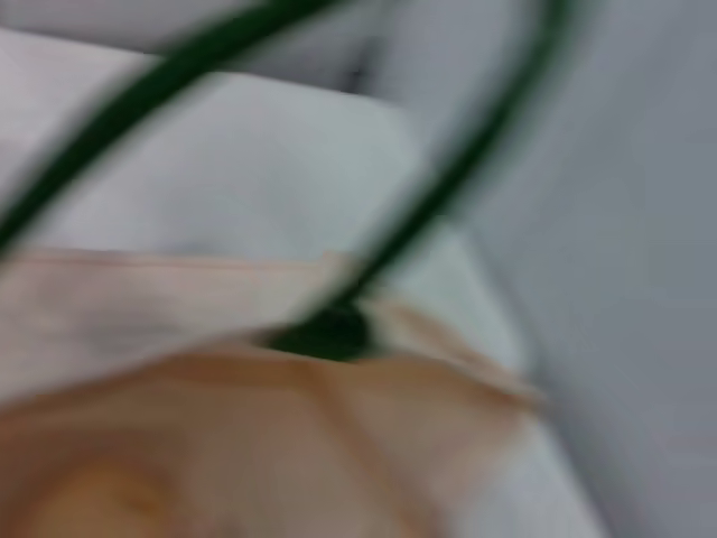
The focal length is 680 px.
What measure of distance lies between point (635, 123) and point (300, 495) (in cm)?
31.9

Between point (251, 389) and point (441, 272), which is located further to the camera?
point (441, 272)

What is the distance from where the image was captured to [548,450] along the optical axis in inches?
18.08

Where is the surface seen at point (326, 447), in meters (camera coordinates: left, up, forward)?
(0.023, -0.103, 0.396)

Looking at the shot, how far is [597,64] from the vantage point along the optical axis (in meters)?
0.49

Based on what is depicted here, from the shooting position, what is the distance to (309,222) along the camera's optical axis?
55.4cm

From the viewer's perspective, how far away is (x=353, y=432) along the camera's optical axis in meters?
0.41

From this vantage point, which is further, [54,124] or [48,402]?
[54,124]

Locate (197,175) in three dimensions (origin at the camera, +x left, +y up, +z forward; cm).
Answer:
(13.6, 7.7, 54.8)

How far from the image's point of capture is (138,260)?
453 mm

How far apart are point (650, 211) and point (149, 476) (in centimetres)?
33.9

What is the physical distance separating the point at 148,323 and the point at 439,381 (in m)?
0.20

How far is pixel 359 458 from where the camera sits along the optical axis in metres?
0.40

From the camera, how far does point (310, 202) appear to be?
0.57 meters

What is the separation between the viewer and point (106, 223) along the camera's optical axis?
470mm

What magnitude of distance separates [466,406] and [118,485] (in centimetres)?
22.7
